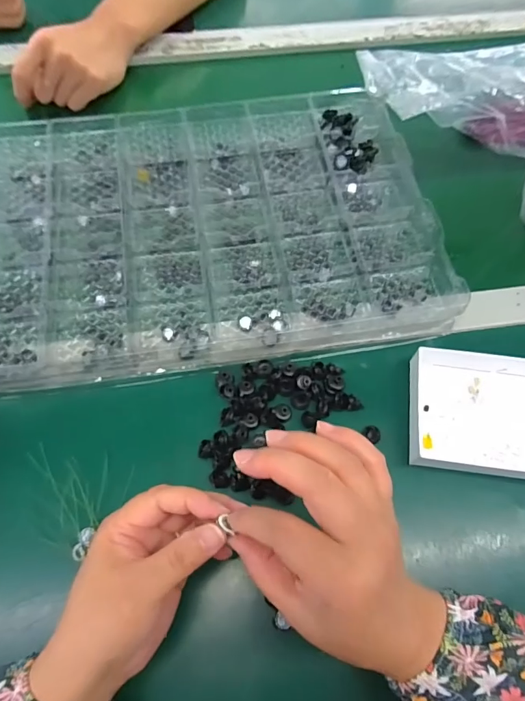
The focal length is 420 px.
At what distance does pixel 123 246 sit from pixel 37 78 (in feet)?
0.888

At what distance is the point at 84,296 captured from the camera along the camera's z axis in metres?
0.398

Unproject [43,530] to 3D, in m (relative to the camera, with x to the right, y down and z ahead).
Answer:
(-0.168, 0.140, 0.307)

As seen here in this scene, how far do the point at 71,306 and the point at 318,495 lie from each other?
0.991ft

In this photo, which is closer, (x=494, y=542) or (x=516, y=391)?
(x=494, y=542)

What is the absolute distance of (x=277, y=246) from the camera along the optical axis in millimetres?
431

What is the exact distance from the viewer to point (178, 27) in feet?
2.079

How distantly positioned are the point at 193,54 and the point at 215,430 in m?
0.523

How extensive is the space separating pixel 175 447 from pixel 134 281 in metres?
0.163

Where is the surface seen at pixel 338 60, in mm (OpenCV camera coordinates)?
(102, -375, 619)

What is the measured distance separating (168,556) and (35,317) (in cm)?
27.0

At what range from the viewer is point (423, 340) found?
0.394 metres

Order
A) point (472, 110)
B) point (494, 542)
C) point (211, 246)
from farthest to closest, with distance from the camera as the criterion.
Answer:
1. point (472, 110)
2. point (211, 246)
3. point (494, 542)

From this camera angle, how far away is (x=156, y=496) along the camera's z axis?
0.231 m

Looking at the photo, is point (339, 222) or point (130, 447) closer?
point (130, 447)

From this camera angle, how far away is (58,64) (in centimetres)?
52.7

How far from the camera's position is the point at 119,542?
0.224 metres

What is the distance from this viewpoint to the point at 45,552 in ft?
0.992

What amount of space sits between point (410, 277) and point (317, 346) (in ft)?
0.370

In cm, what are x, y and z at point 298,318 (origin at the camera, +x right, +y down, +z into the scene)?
(3.3, -2.4, 38.8)

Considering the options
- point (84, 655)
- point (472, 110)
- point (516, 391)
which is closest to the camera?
point (84, 655)

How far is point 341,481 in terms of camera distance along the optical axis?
195 millimetres

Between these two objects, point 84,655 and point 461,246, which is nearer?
point 84,655
